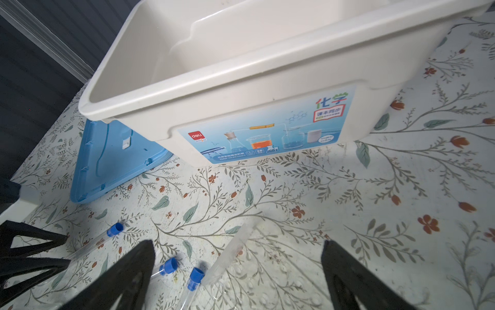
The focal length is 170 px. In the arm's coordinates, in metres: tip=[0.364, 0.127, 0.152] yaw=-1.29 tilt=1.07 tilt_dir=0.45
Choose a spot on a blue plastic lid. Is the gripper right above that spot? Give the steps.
Blue plastic lid: at (169, 267)
Spot straight below the gripper: (270, 261)
Error right in the picture: about -0.132 m
Error up in the picture: about -0.004 m
Picture right, in the arm's axes = (cos(yaw), sin(yaw)) = (cos(-1.29), sin(-1.29)) = (0.277, -0.961)
Picture up, in the arm's axes = (-sin(yaw), cos(yaw)) = (0.961, 0.277)
Move = error right * picture right + error up * picture up = -0.132 * (0.277, -0.961) + (-0.004) * (0.961, 0.277) = (-0.040, 0.126) m
Goal = tip + move = (0.364, 0.127) + (-0.040, 0.126) = (0.324, 0.253) m
Length of the move = sqrt((-0.040)^2 + 0.126^2) = 0.132 m
Lined up (within 0.02 m)? 0.132 >= 0.02, so no
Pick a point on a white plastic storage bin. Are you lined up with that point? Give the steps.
White plastic storage bin: at (234, 80)
Spot straight below the gripper: (270, 261)
Error right in the picture: about 0.007 m, after correcting for the viewing angle (in raw pixels, the point is left of the landing spot)
Error up in the picture: about 0.098 m
Picture right, in the arm's axes = (cos(yaw), sin(yaw)) = (cos(-1.29), sin(-1.29)) = (0.277, -0.961)
Picture up, in the arm's axes = (-sin(yaw), cos(yaw)) = (0.961, 0.277)
Move = error right * picture right + error up * picture up = 0.007 * (0.277, -0.961) + 0.098 * (0.961, 0.277) = (0.096, 0.020) m
Goal = tip + move = (0.364, 0.127) + (0.096, 0.020) = (0.460, 0.147) m
Length of the move = sqrt(0.096^2 + 0.020^2) = 0.098 m
Lined up (within 0.02 m)? 0.098 >= 0.02, so no
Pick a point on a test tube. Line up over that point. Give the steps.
Test tube: at (196, 276)
Spot straight below the gripper: (270, 261)
Error right in the picture: about -0.091 m
Error up in the picture: about -0.012 m
Picture right, in the arm's axes = (cos(yaw), sin(yaw)) = (cos(-1.29), sin(-1.29)) = (0.277, -0.961)
Picture up, in the arm's axes = (-sin(yaw), cos(yaw)) = (0.961, 0.277)
Move = error right * picture right + error up * picture up = -0.091 * (0.277, -0.961) + (-0.012) * (0.961, 0.277) = (-0.037, 0.084) m
Goal = tip + move = (0.364, 0.127) + (-0.037, 0.084) = (0.327, 0.211) m
Length of the move = sqrt((-0.037)^2 + 0.084^2) = 0.092 m
Lined up before moving (within 0.02 m)? 0.092 >= 0.02, so no
